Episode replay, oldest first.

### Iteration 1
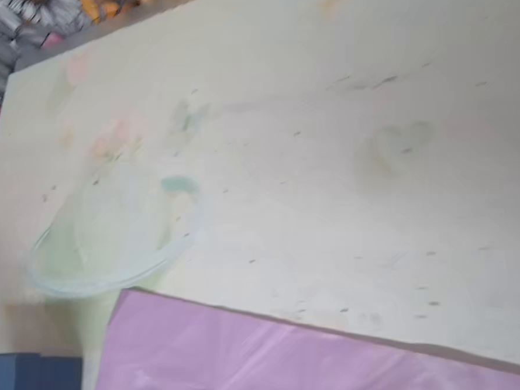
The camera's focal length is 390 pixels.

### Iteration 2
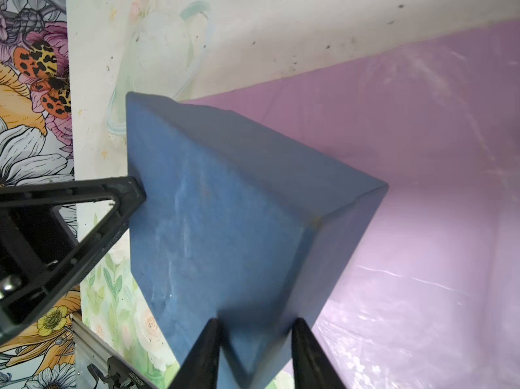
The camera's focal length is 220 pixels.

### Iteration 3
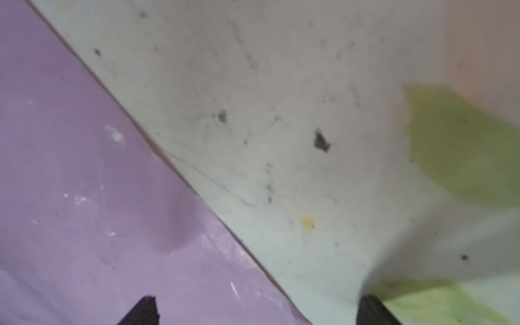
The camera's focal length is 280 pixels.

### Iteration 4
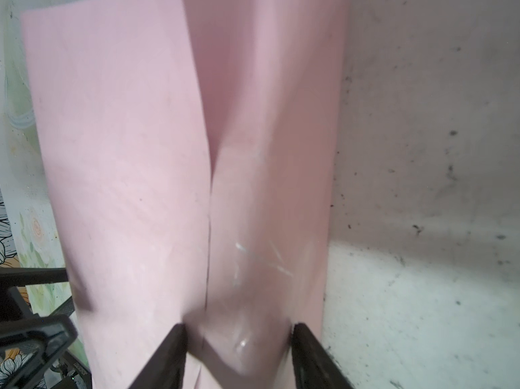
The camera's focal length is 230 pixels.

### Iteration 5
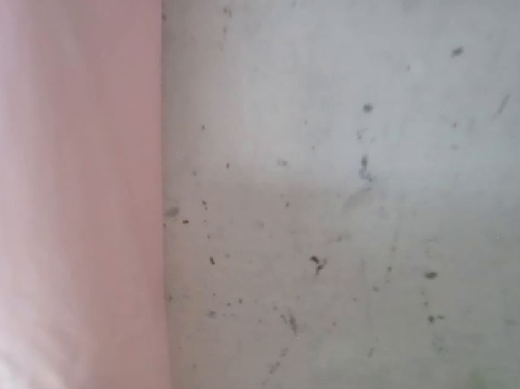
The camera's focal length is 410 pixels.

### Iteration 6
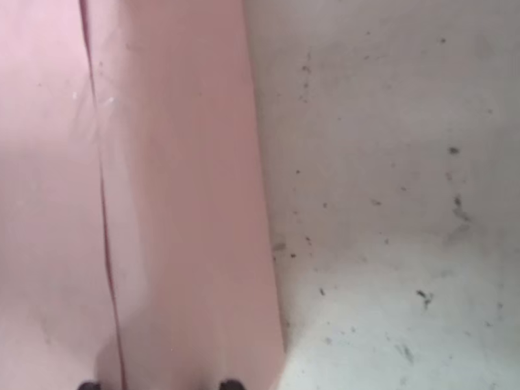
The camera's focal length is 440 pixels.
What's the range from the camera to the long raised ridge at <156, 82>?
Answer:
0.095 meters
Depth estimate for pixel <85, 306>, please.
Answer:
0.092 meters
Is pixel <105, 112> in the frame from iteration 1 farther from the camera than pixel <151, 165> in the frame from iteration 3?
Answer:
yes
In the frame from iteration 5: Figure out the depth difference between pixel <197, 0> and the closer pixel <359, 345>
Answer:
0.022 meters
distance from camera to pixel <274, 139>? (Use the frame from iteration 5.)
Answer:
0.127 meters
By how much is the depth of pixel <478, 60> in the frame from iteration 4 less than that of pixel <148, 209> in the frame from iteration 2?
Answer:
0.034 meters
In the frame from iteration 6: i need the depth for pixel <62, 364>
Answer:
0.097 meters
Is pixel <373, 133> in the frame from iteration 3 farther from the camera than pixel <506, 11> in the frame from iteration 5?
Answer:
no
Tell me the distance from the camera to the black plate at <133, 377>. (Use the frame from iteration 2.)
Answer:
0.368 meters
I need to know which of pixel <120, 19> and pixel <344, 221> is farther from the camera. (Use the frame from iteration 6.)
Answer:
pixel <344, 221>
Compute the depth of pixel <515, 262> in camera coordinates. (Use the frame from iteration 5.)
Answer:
0.117 meters
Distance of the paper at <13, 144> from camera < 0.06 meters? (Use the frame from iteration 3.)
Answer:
no
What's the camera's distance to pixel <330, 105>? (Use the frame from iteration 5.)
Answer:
0.127 meters
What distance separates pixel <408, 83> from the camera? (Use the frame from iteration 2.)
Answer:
0.161 meters
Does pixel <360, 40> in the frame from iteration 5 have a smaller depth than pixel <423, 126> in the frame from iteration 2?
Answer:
yes
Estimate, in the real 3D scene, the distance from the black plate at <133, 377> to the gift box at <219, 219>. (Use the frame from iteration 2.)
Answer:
0.460 meters
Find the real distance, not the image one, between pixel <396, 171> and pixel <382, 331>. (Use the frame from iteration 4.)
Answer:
0.081 meters
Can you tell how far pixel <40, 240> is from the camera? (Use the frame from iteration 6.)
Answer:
0.097 meters
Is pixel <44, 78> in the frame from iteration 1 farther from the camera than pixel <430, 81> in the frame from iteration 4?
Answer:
yes
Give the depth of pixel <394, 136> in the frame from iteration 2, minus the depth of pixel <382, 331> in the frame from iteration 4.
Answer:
0.039 meters
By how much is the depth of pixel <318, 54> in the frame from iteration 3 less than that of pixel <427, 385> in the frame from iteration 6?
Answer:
0.085 meters
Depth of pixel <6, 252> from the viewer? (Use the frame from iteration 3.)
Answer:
0.141 meters
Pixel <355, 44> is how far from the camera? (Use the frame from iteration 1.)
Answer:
0.335 meters
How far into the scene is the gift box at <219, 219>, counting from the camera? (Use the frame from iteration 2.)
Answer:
0.087 meters
